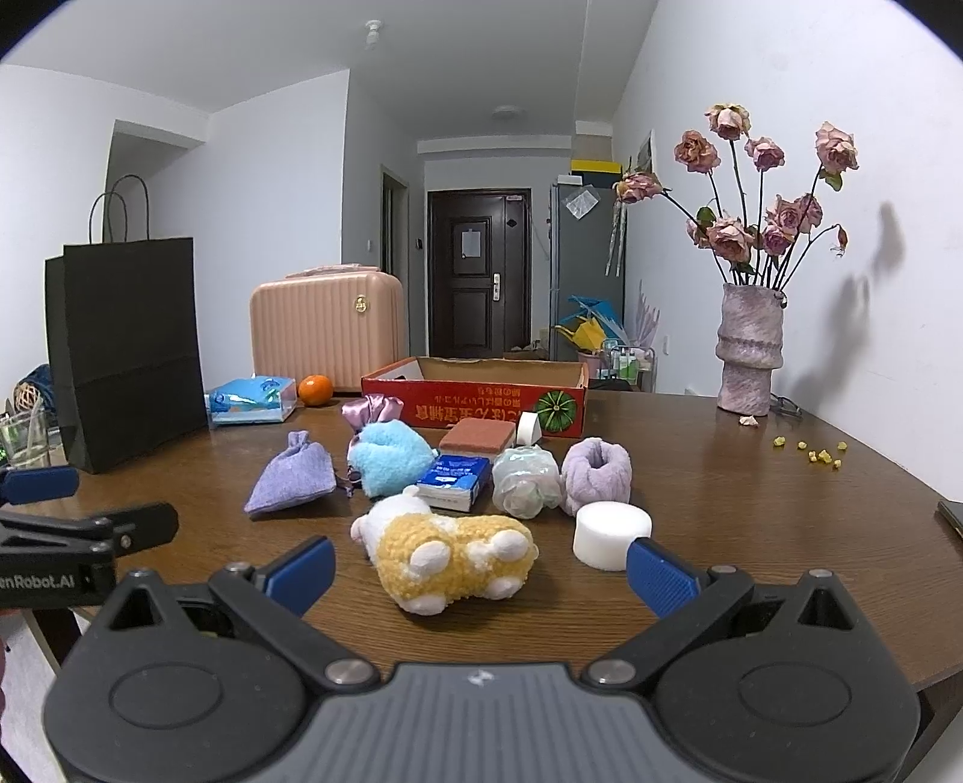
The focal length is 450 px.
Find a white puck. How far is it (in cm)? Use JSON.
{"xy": [611, 533], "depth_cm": 30.6}
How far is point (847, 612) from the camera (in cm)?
6.0
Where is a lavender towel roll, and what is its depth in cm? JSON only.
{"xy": [596, 476], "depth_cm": 36.2}
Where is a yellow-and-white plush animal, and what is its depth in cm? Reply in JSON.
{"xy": [449, 552], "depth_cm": 25.5}
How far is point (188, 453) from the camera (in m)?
0.541
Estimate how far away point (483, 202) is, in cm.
457.5
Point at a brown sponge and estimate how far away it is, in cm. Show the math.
Pixel: (479, 437)
Opposite edges: (444, 435), (513, 443)
Apparent size = sqrt((513 - 444)^2 + (443 - 435)^2) = 69 px
Real size ≈ 7.9 cm
Distance = focal length * real size / apparent size = 450 * 7.9 / 69 = 51.5 cm
